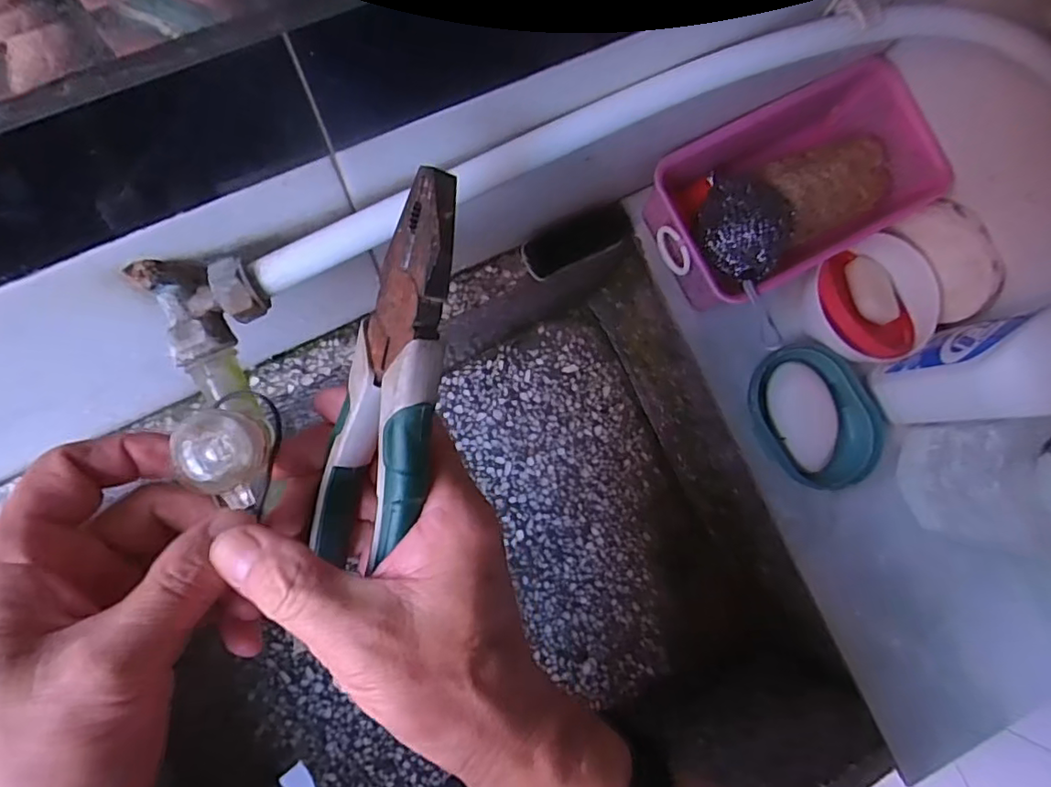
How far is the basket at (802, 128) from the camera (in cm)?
42.7
